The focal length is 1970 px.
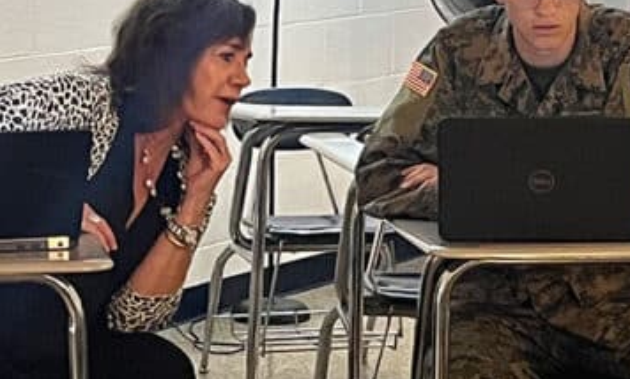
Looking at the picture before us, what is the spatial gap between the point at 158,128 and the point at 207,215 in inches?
6.8

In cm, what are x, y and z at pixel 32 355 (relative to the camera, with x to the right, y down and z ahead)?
(-43, 25, 298)

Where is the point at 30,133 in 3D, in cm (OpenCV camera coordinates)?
(-38, -7, 264)

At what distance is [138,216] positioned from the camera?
3.09 meters

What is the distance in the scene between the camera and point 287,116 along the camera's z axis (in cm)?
395

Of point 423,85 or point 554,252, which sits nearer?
point 554,252

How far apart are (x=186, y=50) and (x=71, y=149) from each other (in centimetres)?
44

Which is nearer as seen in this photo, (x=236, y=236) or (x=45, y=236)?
(x=45, y=236)

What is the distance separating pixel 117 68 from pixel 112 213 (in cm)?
23

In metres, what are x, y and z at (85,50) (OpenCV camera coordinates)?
(-0.57, -0.35, 4.91)

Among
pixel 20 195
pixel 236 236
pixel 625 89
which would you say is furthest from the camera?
pixel 236 236

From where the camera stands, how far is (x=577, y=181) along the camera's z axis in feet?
9.26

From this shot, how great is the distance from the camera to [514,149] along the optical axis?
2815 mm

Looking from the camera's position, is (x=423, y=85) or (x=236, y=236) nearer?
(x=423, y=85)

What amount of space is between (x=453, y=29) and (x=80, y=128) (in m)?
0.77

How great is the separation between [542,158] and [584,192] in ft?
0.26

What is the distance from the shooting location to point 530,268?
3.23 meters

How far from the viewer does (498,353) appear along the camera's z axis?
122 inches

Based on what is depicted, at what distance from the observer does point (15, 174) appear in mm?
2648

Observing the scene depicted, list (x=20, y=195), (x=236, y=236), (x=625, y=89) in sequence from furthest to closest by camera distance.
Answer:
(x=236, y=236)
(x=625, y=89)
(x=20, y=195)

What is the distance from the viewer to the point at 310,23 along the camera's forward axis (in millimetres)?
5641

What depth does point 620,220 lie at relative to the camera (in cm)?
283

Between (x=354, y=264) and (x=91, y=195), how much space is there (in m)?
0.68
